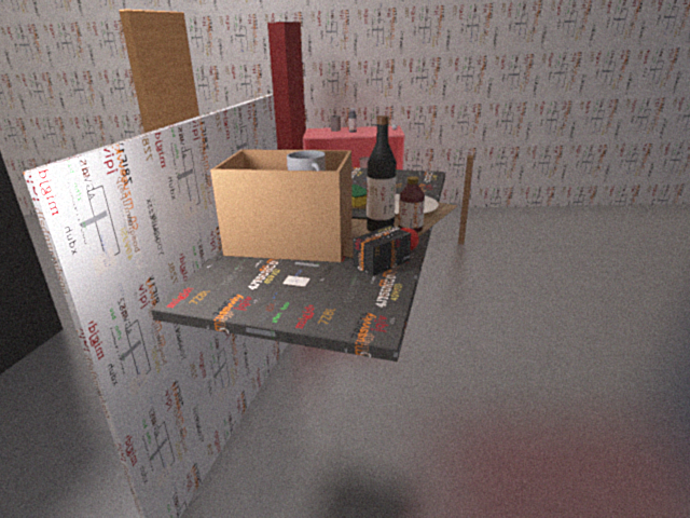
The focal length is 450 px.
The straight-line distance between the box seen at x=381, y=249 and the bottle seen at x=411, y=205 is 0.25 meters.
The straight-line distance between the point at x=315, y=254 and the point at x=551, y=421 is 1.33 meters.
Weighing the box seen at x=381, y=249 against the bottle seen at x=411, y=205 for camera distance, the nearer is the box.
A straight line from the point at x=454, y=441 to the point at x=272, y=163 would be 1.25 meters long.
